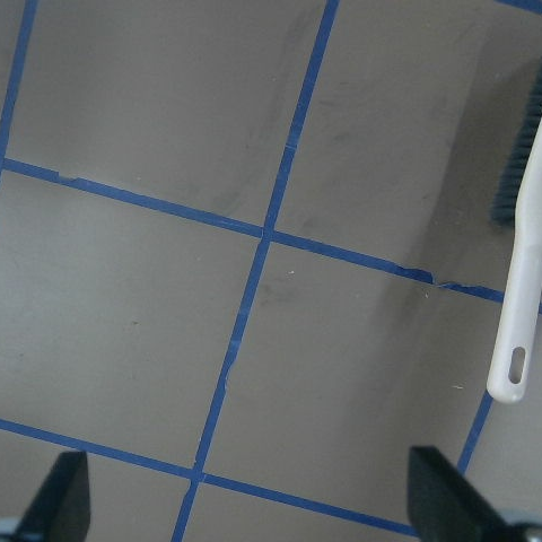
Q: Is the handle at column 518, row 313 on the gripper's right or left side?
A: Right, that's it.
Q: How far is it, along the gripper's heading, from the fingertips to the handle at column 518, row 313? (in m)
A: About 0.23 m along the axis.
